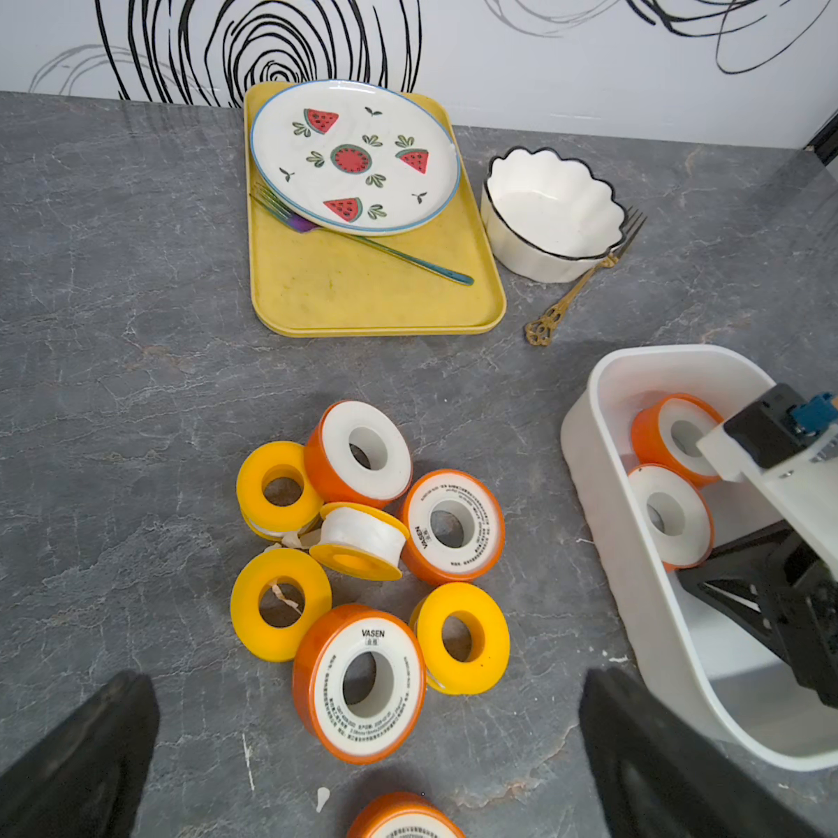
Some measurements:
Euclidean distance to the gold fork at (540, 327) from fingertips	39 cm
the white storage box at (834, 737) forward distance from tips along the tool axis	10 cm
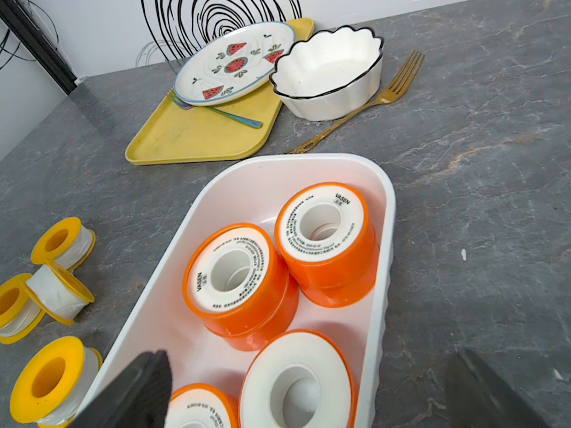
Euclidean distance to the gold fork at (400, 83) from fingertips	37 cm
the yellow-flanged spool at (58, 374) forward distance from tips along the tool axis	12 cm
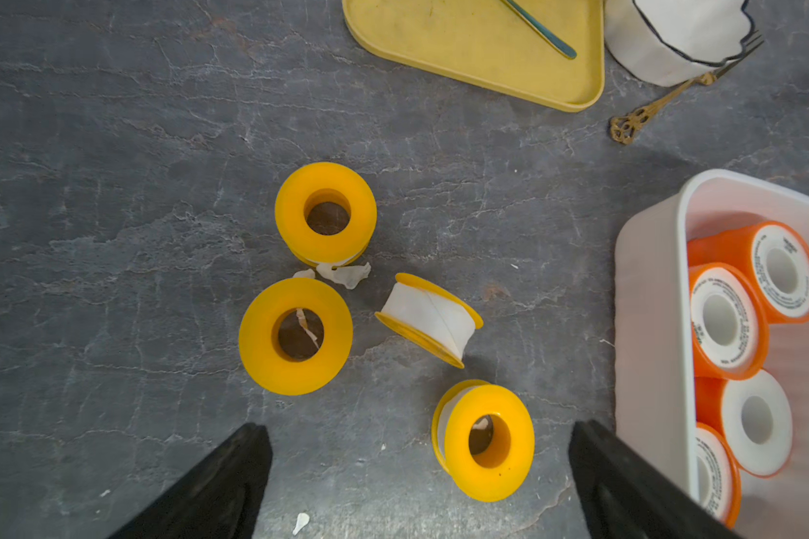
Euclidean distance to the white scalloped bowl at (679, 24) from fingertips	43 cm
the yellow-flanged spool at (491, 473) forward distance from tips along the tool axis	5 cm
